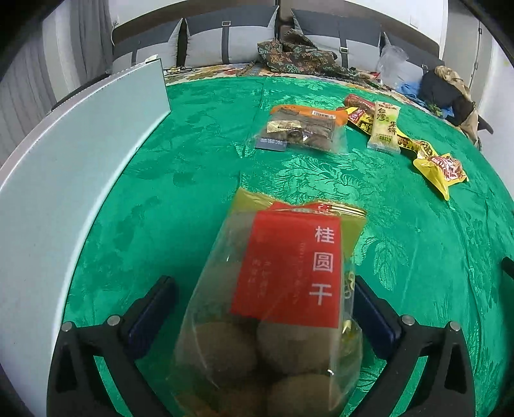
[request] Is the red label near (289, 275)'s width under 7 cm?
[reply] Yep.
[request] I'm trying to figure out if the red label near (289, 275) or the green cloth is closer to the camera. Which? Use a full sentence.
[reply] Of the green cloth and the red label near (289, 275), the one nearer the lens is the red label.
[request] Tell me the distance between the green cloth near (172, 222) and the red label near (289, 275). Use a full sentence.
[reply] From the green cloth near (172, 222) to the red label near (289, 275) it is 11 cm.
